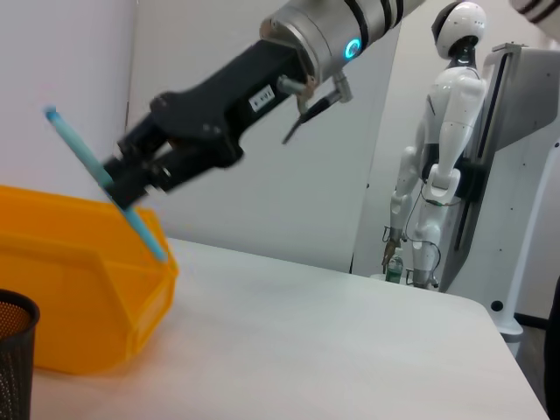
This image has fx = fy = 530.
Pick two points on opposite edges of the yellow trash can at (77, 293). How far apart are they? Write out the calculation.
Real size ≈ 16.9 cm
Endpoints: (65, 372), (93, 201)
Apparent size = √((93 − 65)² + (372 − 201)²) = 173 px
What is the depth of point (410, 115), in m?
2.57
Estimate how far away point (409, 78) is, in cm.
254.2
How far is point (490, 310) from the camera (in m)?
2.04
